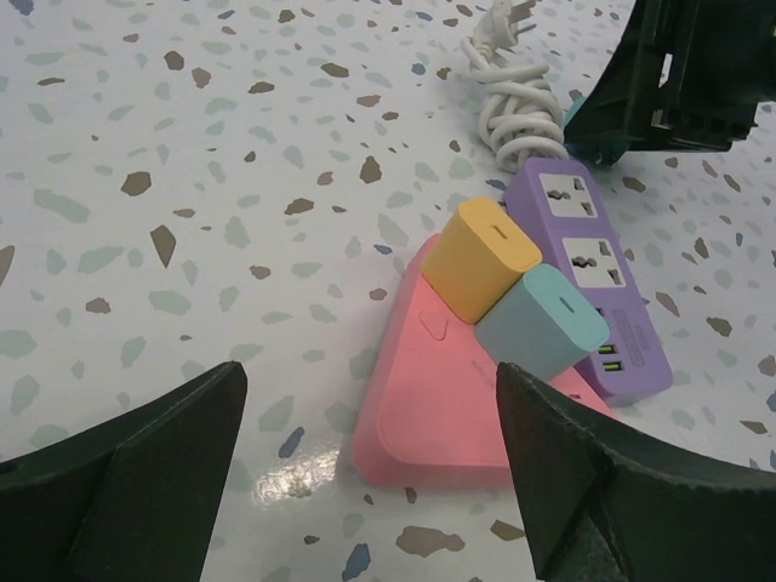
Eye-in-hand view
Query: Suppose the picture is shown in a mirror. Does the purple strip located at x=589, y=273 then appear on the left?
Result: yes
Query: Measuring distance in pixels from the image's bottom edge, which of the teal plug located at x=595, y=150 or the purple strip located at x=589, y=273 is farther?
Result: the teal plug
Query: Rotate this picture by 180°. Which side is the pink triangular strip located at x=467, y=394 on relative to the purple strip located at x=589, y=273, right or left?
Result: right
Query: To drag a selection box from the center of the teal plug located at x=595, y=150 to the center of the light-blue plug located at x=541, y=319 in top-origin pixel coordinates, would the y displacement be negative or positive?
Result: positive
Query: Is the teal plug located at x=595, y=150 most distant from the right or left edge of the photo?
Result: left
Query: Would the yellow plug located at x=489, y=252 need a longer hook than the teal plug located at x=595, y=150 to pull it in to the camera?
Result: no
